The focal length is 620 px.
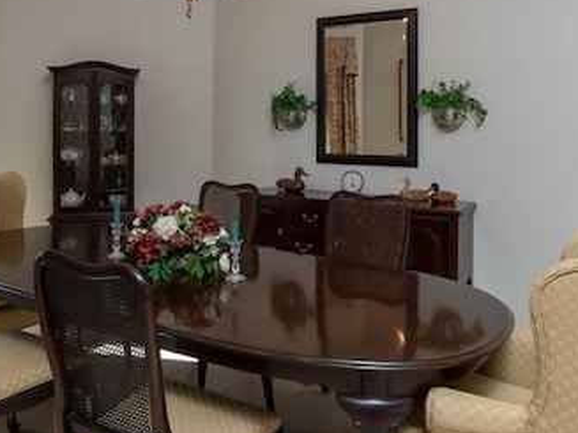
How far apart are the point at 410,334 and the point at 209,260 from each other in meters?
0.81

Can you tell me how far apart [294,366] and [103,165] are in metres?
3.26

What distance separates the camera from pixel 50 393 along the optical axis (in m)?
2.24

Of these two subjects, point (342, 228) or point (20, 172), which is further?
point (20, 172)

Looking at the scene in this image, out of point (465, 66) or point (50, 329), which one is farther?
point (465, 66)

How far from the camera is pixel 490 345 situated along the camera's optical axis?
1743 millimetres

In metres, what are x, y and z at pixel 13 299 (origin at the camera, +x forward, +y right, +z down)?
(2.09, -0.95, 0.28)

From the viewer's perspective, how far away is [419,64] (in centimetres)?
414

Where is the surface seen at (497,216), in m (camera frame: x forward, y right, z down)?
(4.03, 1.29, -0.02)

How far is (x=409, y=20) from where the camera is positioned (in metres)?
4.11

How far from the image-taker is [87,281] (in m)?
1.55

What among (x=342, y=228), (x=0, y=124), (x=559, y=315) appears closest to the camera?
(x=559, y=315)

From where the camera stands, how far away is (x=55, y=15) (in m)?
4.49

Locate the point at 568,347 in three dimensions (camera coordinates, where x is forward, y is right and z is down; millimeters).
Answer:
(1542, 638, 293)

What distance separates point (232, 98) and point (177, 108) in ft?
1.51

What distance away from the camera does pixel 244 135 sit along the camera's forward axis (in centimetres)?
487

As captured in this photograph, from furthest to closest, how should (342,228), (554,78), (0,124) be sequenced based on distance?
(0,124)
(554,78)
(342,228)

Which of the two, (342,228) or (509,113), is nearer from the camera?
(342,228)

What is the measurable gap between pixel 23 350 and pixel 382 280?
1.38 metres

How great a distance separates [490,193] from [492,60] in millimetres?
832

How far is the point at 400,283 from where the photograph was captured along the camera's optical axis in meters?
2.36

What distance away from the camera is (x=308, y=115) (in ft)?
15.0

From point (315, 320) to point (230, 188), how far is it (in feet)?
4.57
